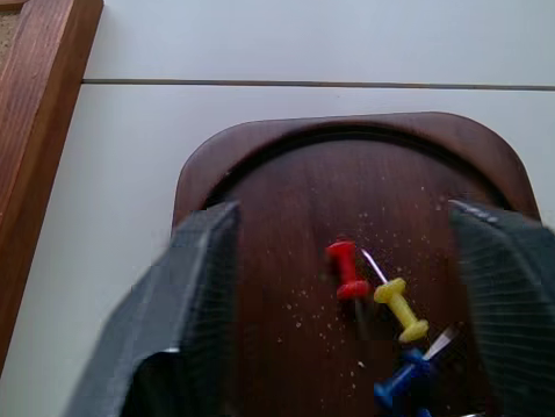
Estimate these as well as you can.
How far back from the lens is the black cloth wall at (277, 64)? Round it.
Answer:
I can't answer that: there isn't a black cloth wall in the photo.
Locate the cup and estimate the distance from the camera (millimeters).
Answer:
I can't tell, because I don't see any cup.
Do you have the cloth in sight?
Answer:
No.
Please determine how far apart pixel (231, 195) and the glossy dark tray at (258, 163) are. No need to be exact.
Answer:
Approx. 14 millimetres.
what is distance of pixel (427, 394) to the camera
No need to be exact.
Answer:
Approx. 117 millimetres.
